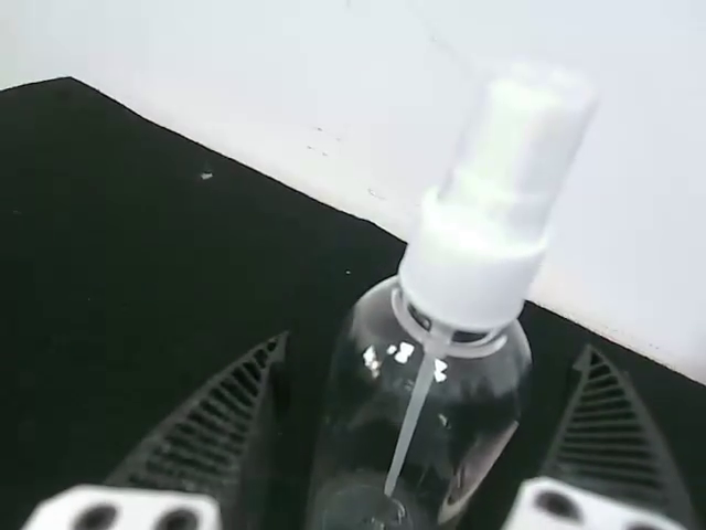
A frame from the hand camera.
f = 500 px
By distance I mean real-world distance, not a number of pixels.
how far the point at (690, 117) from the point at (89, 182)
290mm or so.
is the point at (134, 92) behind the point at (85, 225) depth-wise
yes
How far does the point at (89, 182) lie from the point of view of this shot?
Roughly 271mm from the viewpoint.
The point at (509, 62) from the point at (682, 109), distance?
75mm or so.
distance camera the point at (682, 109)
Depth: 211mm.
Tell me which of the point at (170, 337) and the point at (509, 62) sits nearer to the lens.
The nearer one is the point at (170, 337).
